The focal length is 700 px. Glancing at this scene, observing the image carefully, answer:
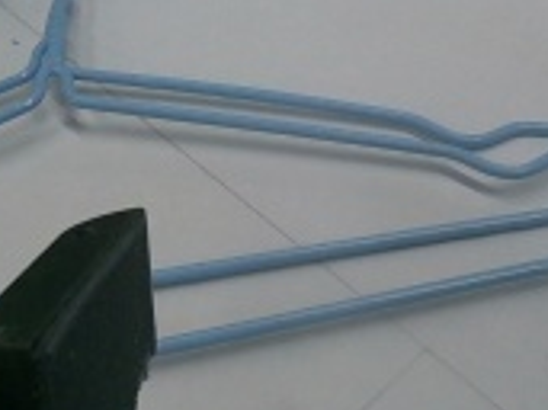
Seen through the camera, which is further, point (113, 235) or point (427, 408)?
point (427, 408)

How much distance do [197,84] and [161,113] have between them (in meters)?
0.02

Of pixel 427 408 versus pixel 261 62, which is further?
pixel 261 62

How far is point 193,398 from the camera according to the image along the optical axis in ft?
0.58

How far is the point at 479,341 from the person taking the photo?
18.2 cm

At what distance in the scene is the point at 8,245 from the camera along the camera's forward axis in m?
0.21

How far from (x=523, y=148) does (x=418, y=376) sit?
0.309ft

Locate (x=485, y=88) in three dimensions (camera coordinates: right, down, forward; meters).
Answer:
(0.077, -0.042, 0.249)

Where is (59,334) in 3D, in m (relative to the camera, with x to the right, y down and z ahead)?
(-0.021, 0.013, 0.071)

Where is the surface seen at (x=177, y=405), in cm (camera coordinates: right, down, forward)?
(-2.4, 5.0, 17.6)

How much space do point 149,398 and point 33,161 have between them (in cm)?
9.9

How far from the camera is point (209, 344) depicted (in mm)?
187

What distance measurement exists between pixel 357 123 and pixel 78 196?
0.10 meters

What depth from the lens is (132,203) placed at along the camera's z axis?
0.728 feet

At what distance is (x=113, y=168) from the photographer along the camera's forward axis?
0.23m

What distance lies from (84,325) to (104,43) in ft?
0.72

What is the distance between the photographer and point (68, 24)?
28.7 centimetres

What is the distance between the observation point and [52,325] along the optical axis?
72mm

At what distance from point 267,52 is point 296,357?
0.428 ft

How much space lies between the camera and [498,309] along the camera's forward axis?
188 millimetres

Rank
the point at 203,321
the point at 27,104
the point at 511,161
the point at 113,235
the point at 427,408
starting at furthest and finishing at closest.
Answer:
1. the point at 27,104
2. the point at 511,161
3. the point at 203,321
4. the point at 427,408
5. the point at 113,235

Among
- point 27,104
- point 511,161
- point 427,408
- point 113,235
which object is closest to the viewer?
point 113,235
